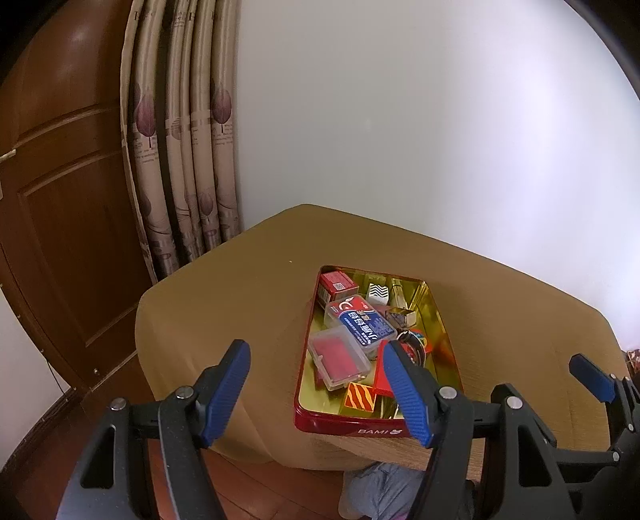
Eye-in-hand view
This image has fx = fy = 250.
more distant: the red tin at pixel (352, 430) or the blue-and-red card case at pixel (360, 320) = blue-and-red card case
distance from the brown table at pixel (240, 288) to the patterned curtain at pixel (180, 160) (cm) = 57.4
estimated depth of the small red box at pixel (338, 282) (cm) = 34.8
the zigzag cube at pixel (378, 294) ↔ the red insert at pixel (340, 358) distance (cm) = 14.0
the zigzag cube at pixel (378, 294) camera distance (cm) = 35.9
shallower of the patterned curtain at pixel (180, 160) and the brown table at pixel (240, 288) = brown table
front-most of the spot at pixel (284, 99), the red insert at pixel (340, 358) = red insert at pixel (340, 358)
